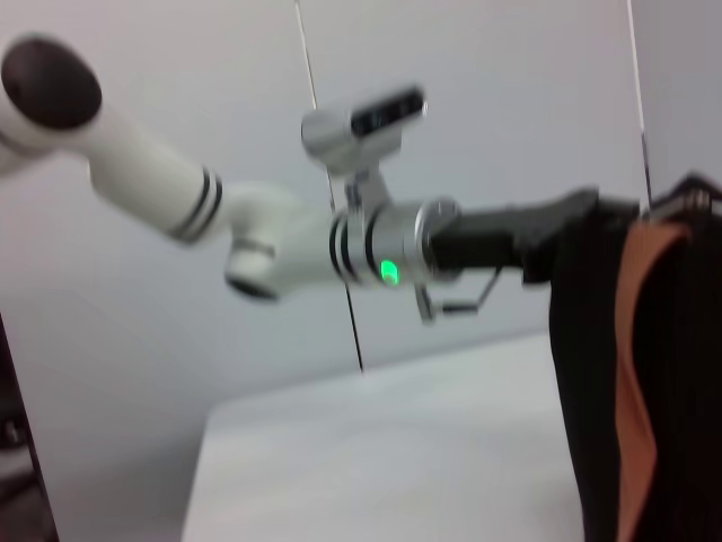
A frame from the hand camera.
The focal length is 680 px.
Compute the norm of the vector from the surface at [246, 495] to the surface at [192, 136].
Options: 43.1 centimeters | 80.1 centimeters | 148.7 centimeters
43.1 centimeters
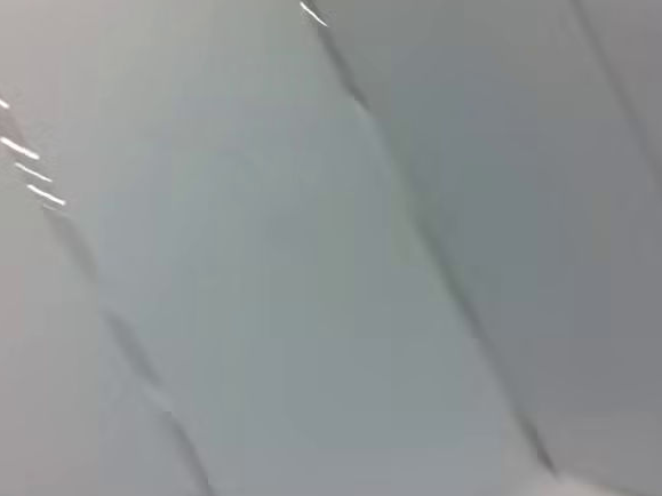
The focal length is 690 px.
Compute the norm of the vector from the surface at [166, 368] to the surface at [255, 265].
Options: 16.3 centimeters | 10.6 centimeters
16.3 centimeters
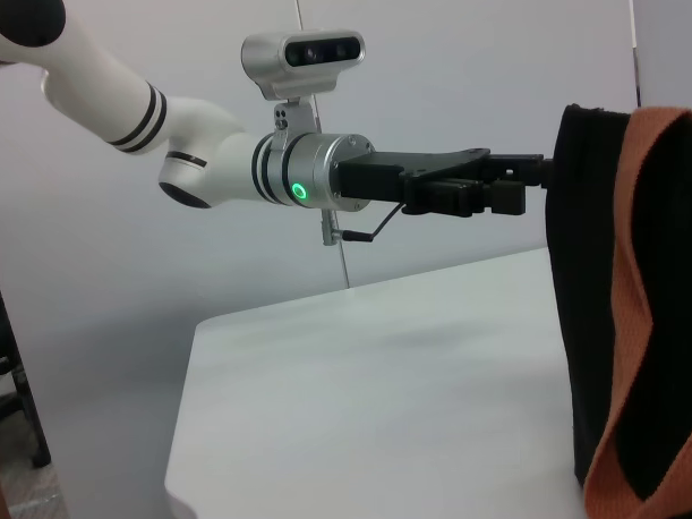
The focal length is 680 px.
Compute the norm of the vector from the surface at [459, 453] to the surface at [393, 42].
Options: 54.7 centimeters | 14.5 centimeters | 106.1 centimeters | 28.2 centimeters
54.7 centimeters
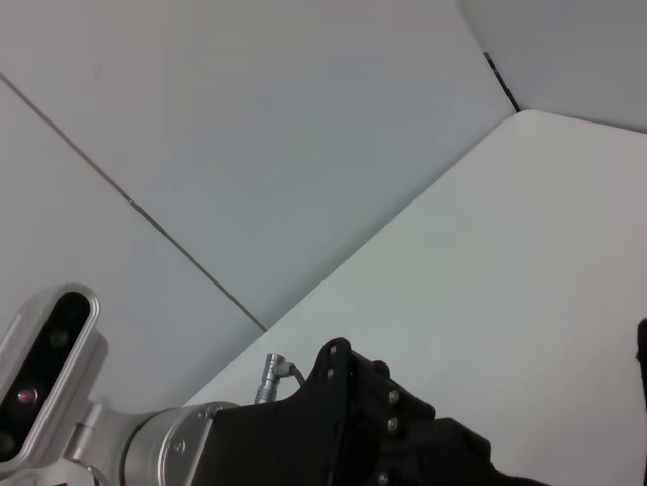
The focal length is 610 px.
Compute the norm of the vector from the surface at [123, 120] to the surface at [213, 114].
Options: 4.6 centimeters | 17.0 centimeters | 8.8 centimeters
8.8 centimeters
